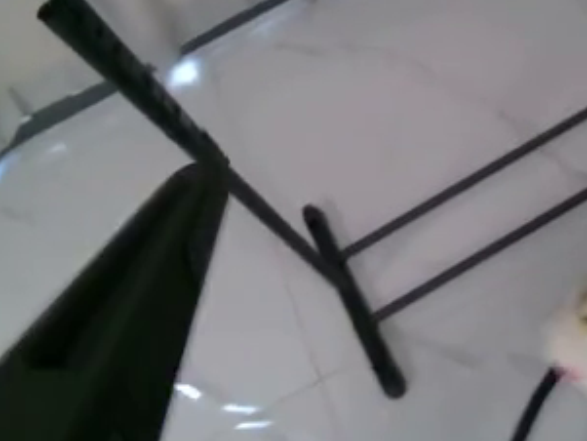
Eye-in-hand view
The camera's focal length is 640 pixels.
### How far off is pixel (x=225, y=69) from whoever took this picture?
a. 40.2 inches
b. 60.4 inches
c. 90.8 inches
b.

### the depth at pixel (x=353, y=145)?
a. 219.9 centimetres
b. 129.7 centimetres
b.

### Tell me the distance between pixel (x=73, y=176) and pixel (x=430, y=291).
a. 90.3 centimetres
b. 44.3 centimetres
a.

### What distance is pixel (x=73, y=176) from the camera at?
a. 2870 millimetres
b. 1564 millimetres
b.

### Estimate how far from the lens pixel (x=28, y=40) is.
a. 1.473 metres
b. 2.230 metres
a.

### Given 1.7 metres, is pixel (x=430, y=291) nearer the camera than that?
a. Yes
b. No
a.

